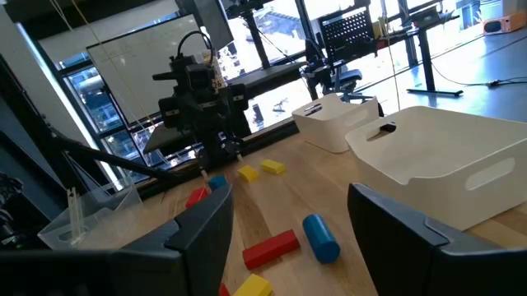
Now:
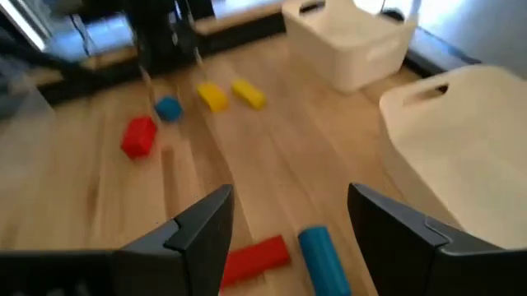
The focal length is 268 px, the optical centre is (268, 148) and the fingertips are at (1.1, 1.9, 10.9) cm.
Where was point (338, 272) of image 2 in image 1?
[327, 232]
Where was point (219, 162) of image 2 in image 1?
[252, 206]
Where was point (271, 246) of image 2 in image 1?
[284, 236]
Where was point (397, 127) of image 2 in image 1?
[371, 158]
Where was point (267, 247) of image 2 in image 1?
[281, 236]
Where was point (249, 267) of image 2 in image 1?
[268, 250]
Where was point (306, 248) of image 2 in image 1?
[307, 227]
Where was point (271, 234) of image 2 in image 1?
[285, 230]
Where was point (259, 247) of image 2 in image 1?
[276, 237]
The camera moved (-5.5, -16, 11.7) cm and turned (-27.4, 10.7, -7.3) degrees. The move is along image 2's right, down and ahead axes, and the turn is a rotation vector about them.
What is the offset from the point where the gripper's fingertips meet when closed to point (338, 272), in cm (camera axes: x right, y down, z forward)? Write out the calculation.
Same point in image 1: (327, 232)
Lens distortion: small
With the camera's turn undone = (327, 232) rotated by (27.4, -10.7, 7.3) degrees = (272, 104)
Disparity in y = 104 − 272 = -168 px
Pixels from centre = 104 − 148 = -44 px
Depth = (focal length × move down − pixels from centre × move ahead) / disparity = (268 × (-16) − (-44) × 11.7) / (-168) = (-4288 − (-514.8)) / (-168) = -3773.2 / (-168) = 22.5 cm
Right of the camera = (x − centre x) × depth / focal length = (338 − 268) × 22.5 / 268 = 5.9 cm
Down from the camera = (y − centre y) × depth / focal length = (272 − 148) × 22.5 / 268 = 10.4 cm
Offset = (right, down, depth) − fingertips = (5.9, 10.4, 22.5) − (1.1, 1.9, 10.9) = (4.8, 8.5, 11.6) cm
Would closing now pinch that exact spot? no
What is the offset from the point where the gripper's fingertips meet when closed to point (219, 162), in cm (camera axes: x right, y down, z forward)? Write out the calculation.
Same point in image 1: (252, 206)
Lens distortion: small
With the camera's turn undone = (252, 206) rotated by (27.4, -10.7, 7.3) degrees = (200, 69)
Disparity in y = 69 − 162 = -93 px
Pixels from centre = 69 − 148 = -79 px
Depth = (focal length × move down − pixels from centre × move ahead) / disparity = (268 × (-16) − (-79) × 11.7) / (-93) = (-4288 − (-924.3)) / (-93) = -3363.7 / (-93) = 36.2 cm
Right of the camera = (x − centre x) × depth / focal length = (219 − 268) × 36.2 / 268 = -6.6 cm
Down from the camera = (y − centre y) × depth / focal length = (162 − 148) × 36.2 / 268 = 1.9 cm
Offset = (right, down, depth) − fingertips = (-6.6, 1.9, 36.2) − (1.1, 1.9, 10.9) = (-7.7, 0.0, 25.3) cm
Would closing now pinch that exact spot? no
